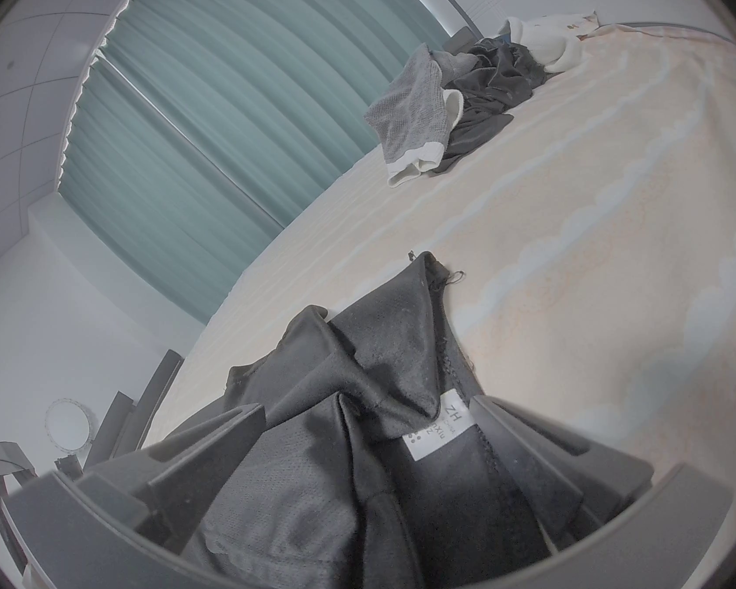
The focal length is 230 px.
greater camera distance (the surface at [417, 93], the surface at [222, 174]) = surface at [222, 174]
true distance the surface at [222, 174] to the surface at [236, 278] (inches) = 38
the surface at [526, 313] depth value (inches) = 3
